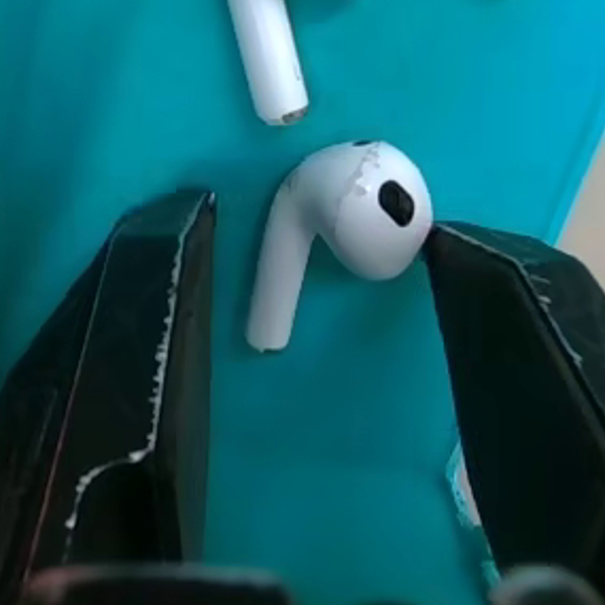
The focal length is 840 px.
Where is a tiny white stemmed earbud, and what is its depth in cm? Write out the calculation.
Location: (330, 228)
Edge pixels: (254, 278), (421, 172)
Span in the image = √((421 − 254)² + (278 − 172)²) = 198 px
True span ≈ 2.4 cm
Distance from the camera = focal length × true span / span in the image = 840 × 2.4 / 198 = 10.2 cm
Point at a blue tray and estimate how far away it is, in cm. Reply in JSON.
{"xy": [109, 66], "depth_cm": 9.6}
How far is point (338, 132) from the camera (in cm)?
10.3
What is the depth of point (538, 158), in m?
0.108
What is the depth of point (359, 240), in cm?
9.2
